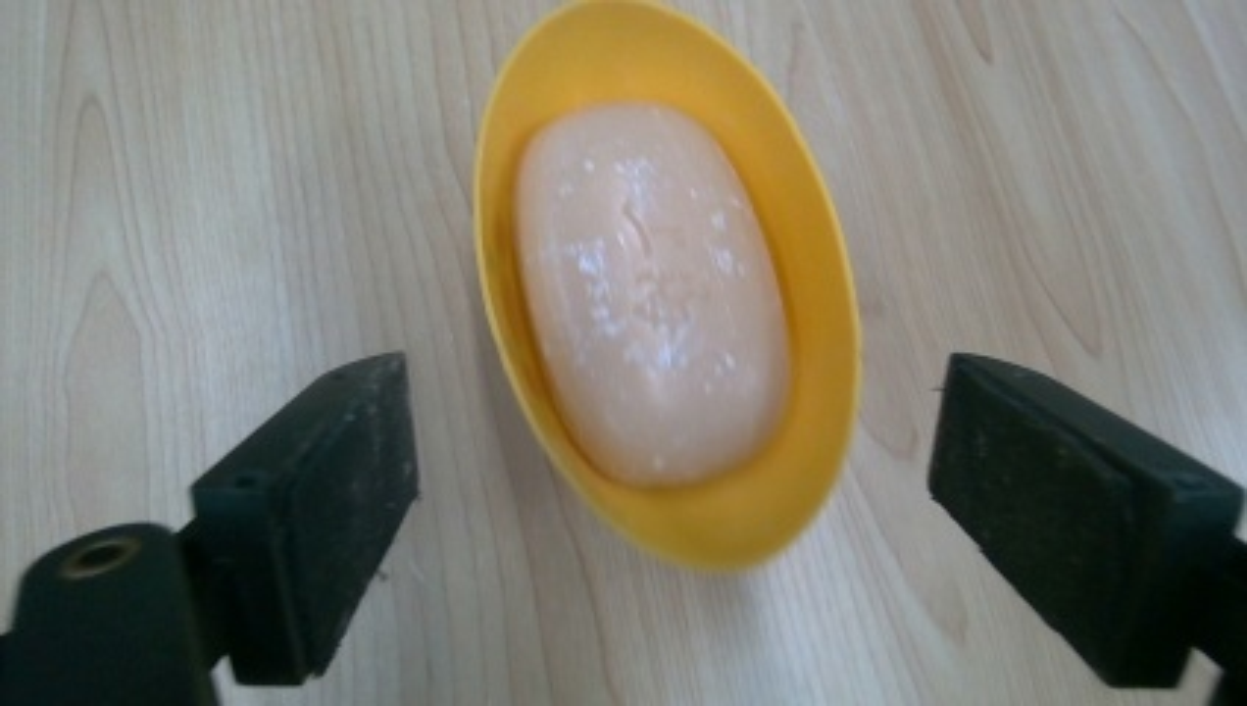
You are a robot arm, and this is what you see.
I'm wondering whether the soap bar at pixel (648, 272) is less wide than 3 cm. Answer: No.
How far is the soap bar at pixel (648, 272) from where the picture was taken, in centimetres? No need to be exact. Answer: 13 cm.
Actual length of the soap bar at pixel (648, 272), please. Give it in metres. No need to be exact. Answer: 0.09 m.
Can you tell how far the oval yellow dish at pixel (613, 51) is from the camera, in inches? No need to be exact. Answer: 6 in.
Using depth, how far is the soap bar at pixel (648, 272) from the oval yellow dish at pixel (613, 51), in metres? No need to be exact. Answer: 0.05 m.
